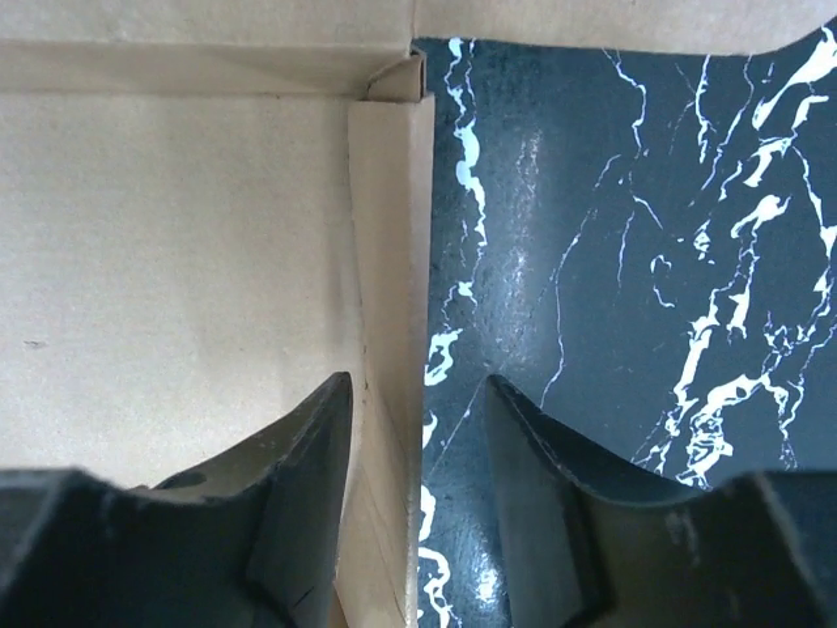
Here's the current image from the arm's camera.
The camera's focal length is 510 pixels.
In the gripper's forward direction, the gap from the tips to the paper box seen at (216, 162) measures 1.5 in.
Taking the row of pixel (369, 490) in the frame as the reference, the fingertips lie above it.
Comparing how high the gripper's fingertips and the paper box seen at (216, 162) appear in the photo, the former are lower.
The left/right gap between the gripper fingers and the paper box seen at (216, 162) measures 2.1 in to the left.
